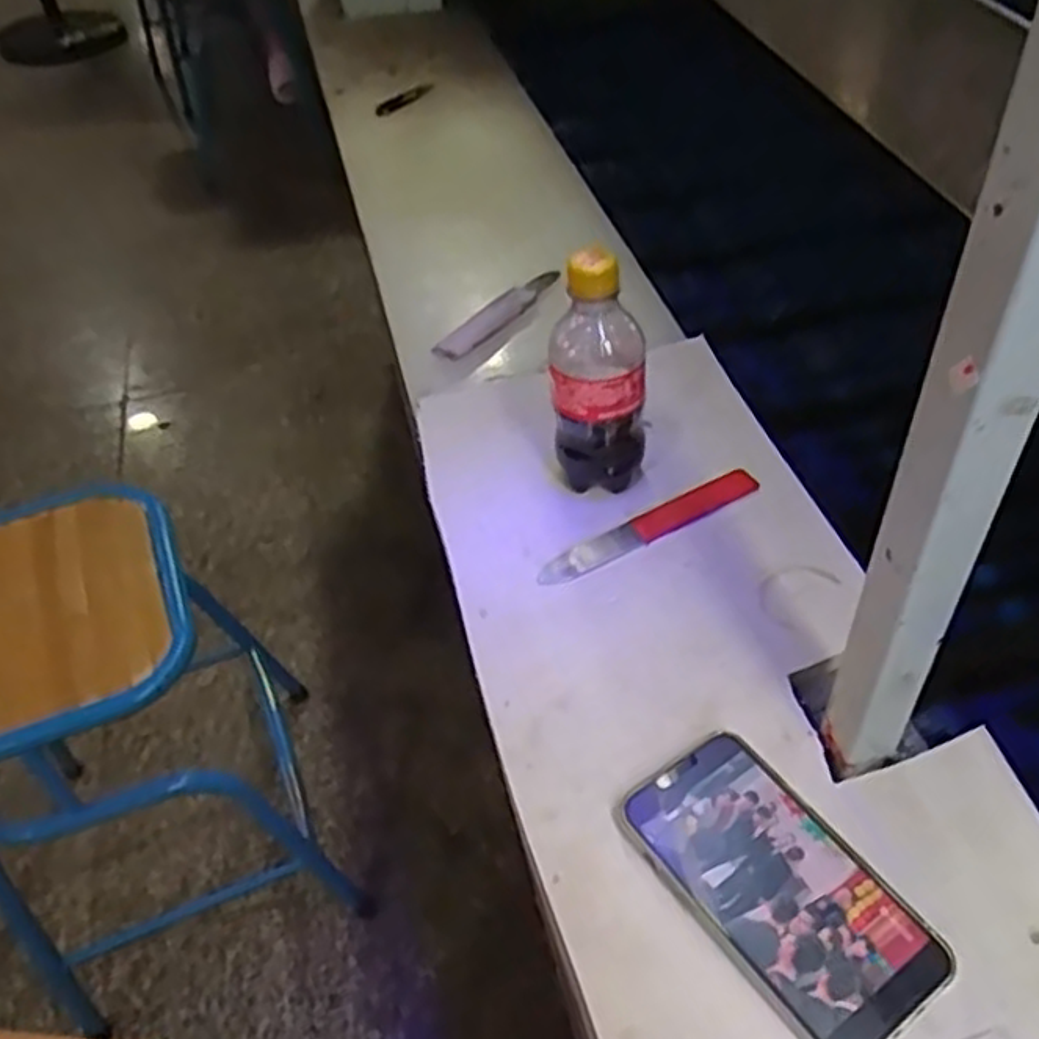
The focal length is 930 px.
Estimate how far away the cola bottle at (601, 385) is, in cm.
59.7
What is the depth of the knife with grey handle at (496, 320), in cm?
80.3
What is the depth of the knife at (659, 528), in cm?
62.4
